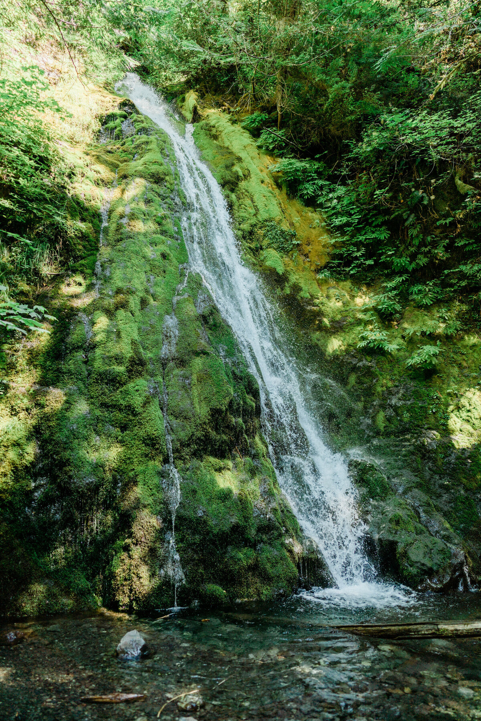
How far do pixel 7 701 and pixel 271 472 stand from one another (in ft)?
13.5

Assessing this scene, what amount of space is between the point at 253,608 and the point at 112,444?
102 inches

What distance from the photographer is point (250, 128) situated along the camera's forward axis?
12266 millimetres

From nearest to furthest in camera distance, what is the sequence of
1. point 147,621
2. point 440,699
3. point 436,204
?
point 440,699 → point 147,621 → point 436,204

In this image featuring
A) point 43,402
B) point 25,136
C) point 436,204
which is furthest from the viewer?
point 436,204

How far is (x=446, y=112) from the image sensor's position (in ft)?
27.6

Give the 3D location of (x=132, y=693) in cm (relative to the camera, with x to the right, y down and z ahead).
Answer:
(-71, 220, 234)

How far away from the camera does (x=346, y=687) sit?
98.0 inches

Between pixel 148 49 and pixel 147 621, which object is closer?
pixel 147 621

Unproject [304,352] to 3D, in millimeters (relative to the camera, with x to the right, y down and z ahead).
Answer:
(1529, -188, 8547)

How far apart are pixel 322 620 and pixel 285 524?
54.4 inches

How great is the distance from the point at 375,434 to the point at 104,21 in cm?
1062

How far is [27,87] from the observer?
545 cm

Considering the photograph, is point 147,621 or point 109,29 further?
point 109,29

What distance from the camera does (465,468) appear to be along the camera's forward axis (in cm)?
677

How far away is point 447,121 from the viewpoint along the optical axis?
294 inches

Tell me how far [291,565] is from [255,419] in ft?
7.46

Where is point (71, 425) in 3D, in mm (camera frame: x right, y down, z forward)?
(-2105, 817, 4426)

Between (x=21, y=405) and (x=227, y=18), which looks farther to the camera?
(x=227, y=18)

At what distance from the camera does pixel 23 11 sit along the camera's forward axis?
6395 millimetres

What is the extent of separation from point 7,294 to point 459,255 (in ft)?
30.9

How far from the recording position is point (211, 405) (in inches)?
212

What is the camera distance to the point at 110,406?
4801 mm
